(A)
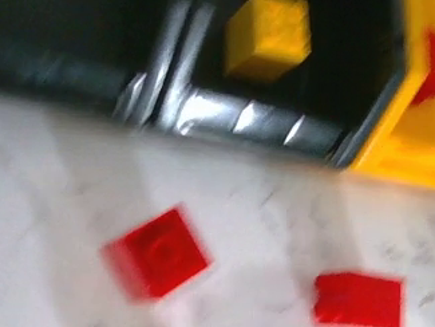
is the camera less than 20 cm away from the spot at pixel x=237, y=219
Nope.
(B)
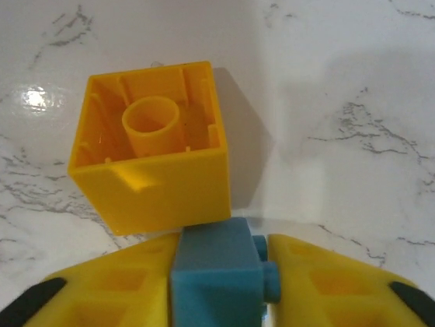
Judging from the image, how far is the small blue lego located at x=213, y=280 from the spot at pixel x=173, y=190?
2.1 cm.
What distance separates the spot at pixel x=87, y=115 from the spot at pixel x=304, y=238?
7.3 cm.
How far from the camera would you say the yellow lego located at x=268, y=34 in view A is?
28.4 cm.
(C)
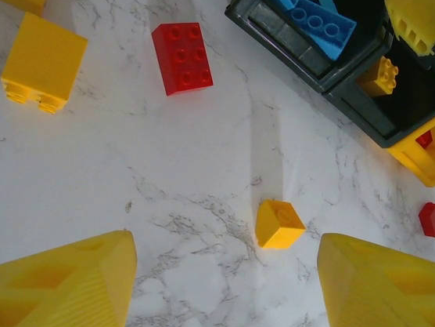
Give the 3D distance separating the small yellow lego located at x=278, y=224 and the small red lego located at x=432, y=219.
31.3 cm.
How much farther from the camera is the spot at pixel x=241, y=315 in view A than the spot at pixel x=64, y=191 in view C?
8.7 cm.
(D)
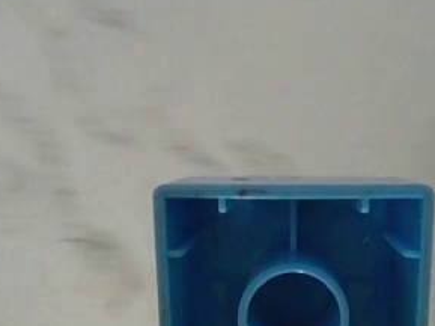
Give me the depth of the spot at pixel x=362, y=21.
18.9 cm.
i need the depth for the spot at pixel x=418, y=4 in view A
28.8 cm.
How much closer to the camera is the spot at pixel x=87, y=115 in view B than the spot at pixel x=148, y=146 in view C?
15.6 cm.
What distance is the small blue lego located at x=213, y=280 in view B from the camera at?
6.5 cm.
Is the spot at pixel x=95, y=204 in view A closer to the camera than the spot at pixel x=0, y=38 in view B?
Nope.
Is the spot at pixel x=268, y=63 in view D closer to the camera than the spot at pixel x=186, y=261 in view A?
Yep.
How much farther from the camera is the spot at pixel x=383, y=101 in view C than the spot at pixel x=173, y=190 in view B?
28.9 cm.
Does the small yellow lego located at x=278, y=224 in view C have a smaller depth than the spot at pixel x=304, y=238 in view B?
Nope.
